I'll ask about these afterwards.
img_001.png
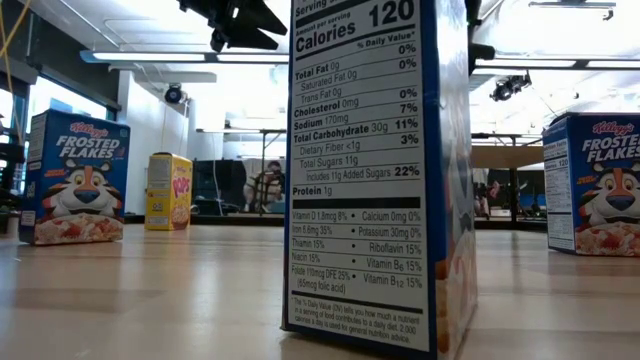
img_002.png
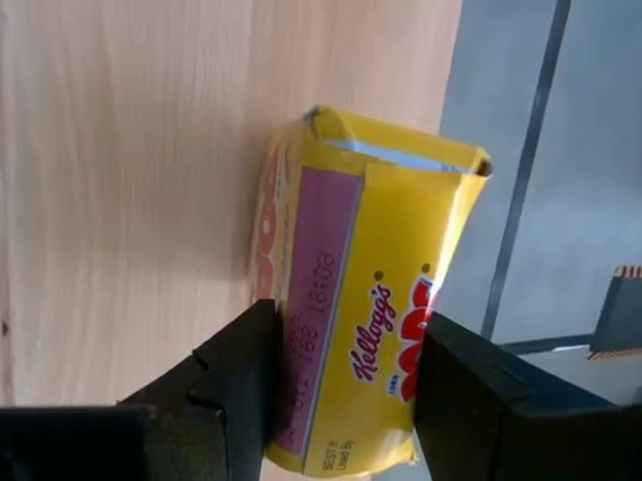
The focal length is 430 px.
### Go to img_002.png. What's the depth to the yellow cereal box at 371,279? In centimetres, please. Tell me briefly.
7.9 cm from the camera.

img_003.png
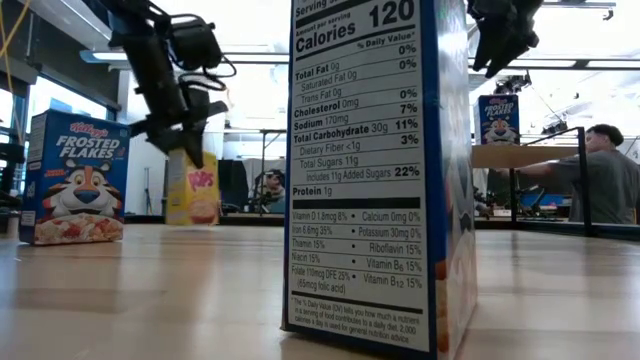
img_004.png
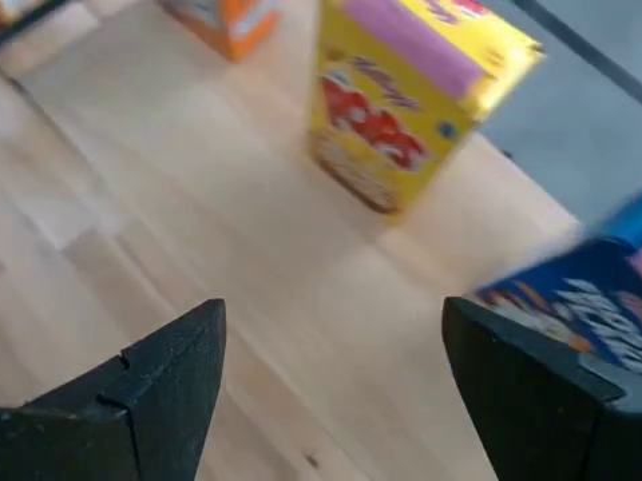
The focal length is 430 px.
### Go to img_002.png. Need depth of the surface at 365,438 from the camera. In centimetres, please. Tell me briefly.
Somewhere near 8.5 cm.

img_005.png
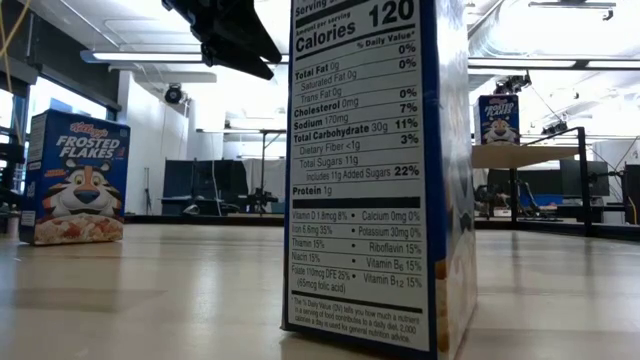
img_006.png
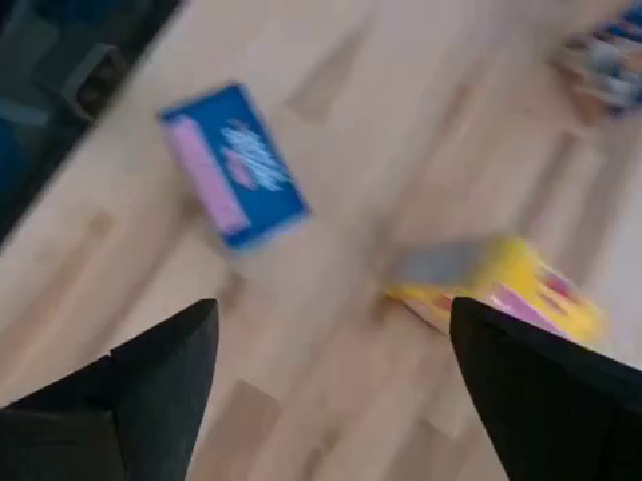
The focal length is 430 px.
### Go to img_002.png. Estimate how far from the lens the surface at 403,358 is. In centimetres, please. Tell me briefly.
Approximately 8.3 cm.

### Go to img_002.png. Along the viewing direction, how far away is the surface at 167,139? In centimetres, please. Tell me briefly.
About 17.5 cm from the camera.

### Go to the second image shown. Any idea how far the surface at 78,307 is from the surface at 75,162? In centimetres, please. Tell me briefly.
I get 6.0 cm.

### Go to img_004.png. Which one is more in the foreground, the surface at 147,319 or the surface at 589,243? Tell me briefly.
The surface at 589,243, by the look of it.

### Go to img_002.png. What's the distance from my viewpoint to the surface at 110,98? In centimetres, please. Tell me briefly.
16.1 cm from the camera.

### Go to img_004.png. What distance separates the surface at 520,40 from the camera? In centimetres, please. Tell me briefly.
The surface at 520,40 sits about 15.0 cm away.

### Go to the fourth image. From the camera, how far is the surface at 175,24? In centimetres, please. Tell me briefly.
Looks like 28.8 cm.

